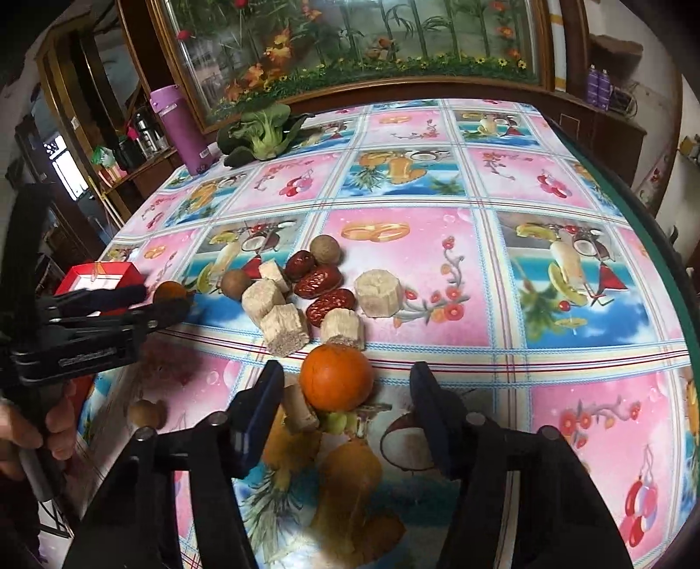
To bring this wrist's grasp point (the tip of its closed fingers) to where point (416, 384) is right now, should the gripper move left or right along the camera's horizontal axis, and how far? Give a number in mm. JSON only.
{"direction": "right", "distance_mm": 27}

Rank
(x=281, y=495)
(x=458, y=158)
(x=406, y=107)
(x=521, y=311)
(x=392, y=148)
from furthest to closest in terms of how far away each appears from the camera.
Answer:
(x=406, y=107), (x=392, y=148), (x=458, y=158), (x=521, y=311), (x=281, y=495)

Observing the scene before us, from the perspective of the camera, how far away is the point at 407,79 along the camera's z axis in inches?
32.25

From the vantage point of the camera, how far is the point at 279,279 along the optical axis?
166 millimetres

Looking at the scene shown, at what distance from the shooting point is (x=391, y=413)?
0.117m

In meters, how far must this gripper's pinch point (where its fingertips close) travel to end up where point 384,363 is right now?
0.019

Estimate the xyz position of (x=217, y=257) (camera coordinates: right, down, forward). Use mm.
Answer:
(-121, -36, 230)

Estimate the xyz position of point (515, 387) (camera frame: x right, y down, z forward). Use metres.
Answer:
(0.083, 0.045, 0.108)

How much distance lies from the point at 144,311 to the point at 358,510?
152 millimetres

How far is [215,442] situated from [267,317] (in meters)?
0.085

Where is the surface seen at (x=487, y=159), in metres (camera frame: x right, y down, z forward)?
(0.158, -0.154, 0.246)

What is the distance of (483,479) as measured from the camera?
1.90 inches

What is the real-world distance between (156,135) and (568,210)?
6.355 feet

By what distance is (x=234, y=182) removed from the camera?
0.342 meters

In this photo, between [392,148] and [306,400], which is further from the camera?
[392,148]

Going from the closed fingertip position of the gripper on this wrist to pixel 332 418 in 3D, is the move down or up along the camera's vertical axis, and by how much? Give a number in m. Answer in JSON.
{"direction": "down", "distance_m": 0.023}

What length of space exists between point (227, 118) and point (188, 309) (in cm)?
138.2

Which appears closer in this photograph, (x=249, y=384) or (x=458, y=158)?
(x=249, y=384)

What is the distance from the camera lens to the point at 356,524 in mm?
85

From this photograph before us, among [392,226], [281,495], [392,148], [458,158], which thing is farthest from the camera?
[392,148]

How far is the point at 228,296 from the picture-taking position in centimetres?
17.7

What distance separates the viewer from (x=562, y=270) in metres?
0.140

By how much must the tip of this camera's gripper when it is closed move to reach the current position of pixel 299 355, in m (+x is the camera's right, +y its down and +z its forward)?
(-0.028, -0.003, 0.018)

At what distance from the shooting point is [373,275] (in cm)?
15.4

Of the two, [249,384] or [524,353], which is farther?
[249,384]

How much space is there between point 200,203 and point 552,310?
416mm

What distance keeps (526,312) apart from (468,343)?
0.043m
